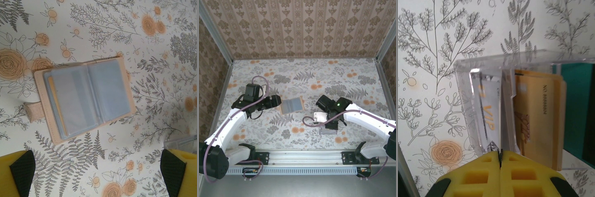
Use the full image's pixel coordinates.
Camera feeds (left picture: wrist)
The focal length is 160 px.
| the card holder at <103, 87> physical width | 4.2 inches |
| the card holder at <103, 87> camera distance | 10.2 inches |
